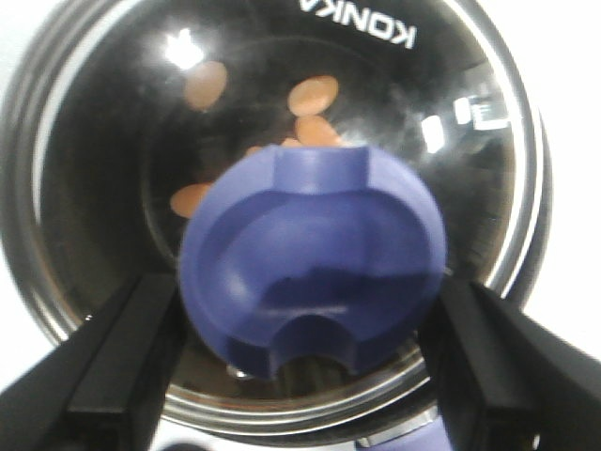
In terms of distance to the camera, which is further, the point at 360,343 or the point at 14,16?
the point at 14,16

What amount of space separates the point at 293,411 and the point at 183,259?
0.099 m

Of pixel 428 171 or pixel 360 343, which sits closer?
pixel 360 343

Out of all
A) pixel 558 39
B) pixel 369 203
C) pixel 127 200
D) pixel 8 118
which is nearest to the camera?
pixel 369 203

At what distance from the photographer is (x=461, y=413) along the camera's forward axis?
0.271ft

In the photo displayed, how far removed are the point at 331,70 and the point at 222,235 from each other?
145mm

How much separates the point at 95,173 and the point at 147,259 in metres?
0.062

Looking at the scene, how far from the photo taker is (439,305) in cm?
10.3

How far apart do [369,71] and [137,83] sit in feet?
0.349

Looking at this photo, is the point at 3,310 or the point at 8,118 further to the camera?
the point at 3,310

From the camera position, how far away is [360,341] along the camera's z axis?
0.349ft

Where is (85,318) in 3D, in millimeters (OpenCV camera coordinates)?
(-71, 38, 154)

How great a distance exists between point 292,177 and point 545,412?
0.204 ft

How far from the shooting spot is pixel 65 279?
15.1 centimetres

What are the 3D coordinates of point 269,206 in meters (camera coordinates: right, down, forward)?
(-0.007, 0.000, 0.104)

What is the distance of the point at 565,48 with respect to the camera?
0.770 feet

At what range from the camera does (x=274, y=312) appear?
0.359ft

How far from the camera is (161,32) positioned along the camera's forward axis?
177 millimetres

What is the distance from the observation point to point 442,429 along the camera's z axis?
18.4 cm

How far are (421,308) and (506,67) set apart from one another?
0.272 feet

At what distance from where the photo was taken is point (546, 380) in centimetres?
7.4

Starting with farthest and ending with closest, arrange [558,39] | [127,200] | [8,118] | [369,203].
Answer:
[558,39], [127,200], [8,118], [369,203]

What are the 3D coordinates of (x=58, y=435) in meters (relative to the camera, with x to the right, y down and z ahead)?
(-0.035, 0.033, 0.066)
